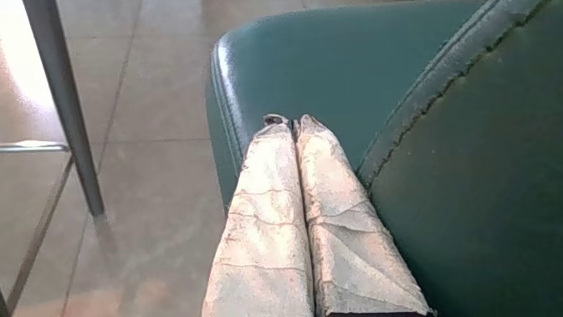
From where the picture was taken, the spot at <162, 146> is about 1.18 m away.
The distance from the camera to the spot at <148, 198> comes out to 1.06 m.
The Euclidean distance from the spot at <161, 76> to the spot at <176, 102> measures 0.12 m.
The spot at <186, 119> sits 1.25 m from the camera.
